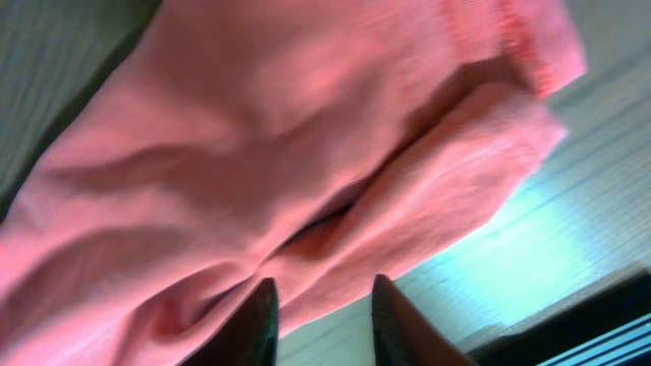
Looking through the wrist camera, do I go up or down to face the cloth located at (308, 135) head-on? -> Up
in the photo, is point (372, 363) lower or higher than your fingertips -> Lower
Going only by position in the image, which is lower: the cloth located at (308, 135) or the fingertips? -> The fingertips
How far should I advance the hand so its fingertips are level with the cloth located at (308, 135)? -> 5 cm
